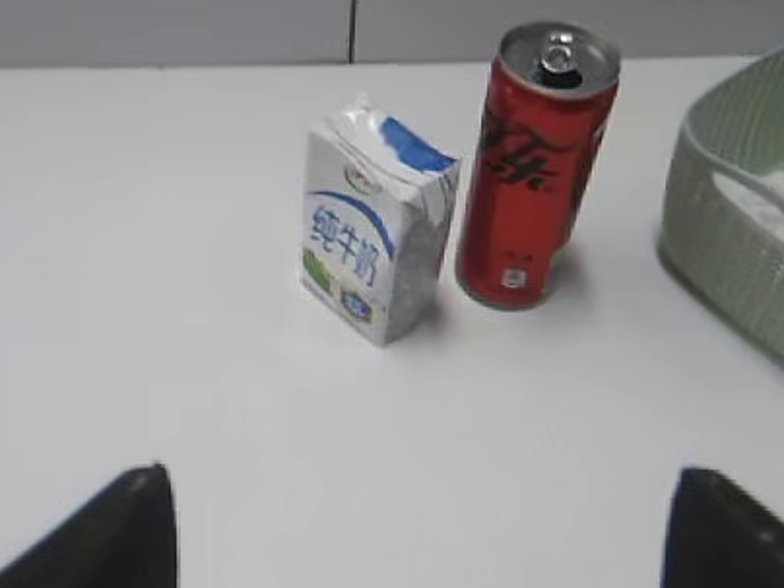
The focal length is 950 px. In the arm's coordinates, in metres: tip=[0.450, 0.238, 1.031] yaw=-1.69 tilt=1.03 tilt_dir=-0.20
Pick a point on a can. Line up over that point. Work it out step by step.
Can: pixel (555, 72)
Where the gripper would land: below the picture
Error right in the picture ≈ 0.081 m
Error up in the picture ≈ 0.277 m
Picture right, in the arm's axes = (cos(yaw), sin(yaw)) = (cos(-1.69), sin(-1.69)) = (-0.119, -0.993)
Picture up, in the arm's axes = (-sin(yaw), cos(yaw)) = (0.993, -0.119)
Move = error right × picture right + error up × picture up = 0.081 × (-0.119, -0.993) + 0.277 × (0.993, -0.119) = (0.265, -0.113) m
Goal = tip + move = (0.450, 0.238) + (0.265, -0.113) = (0.715, 0.125) m
Distance to move = √(0.265² + (-0.113)²) = 0.288 m
Lined up already (within 0.02 m)? 0.288 ≥ 0.02, so no
